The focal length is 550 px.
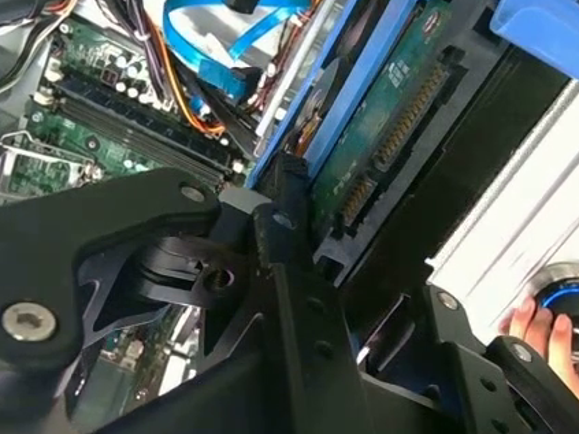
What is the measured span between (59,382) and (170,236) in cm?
4.2

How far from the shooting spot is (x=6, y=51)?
398 mm

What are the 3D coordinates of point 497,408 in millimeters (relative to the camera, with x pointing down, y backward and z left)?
(31, -86, -34)

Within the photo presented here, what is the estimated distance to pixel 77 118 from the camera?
0.405 m

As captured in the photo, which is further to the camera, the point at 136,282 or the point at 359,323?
the point at 359,323

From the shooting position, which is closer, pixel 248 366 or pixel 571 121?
pixel 248 366

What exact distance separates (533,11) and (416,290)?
0.062 metres

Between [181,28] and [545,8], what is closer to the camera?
[545,8]

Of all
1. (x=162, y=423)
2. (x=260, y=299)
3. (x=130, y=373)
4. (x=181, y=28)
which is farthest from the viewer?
(x=130, y=373)

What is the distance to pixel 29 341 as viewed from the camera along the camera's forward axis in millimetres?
64

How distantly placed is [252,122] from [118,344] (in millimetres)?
258

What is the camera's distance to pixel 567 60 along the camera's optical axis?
0.098 metres

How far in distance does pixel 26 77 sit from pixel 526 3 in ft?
1.300

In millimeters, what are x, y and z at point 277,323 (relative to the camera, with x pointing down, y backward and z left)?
(16, -83, 2)

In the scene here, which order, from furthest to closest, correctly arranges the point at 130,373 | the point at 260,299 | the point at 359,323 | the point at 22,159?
the point at 130,373, the point at 22,159, the point at 359,323, the point at 260,299

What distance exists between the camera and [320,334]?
8.3cm

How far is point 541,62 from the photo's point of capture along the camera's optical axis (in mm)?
101

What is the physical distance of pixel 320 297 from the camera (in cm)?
9.2

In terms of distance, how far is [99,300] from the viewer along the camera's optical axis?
94 millimetres

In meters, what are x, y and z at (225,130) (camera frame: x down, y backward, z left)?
(-0.058, -0.371, 0.043)

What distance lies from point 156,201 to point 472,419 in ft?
0.217

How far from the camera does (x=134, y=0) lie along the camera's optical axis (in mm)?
318

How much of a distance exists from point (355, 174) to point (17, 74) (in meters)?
0.355
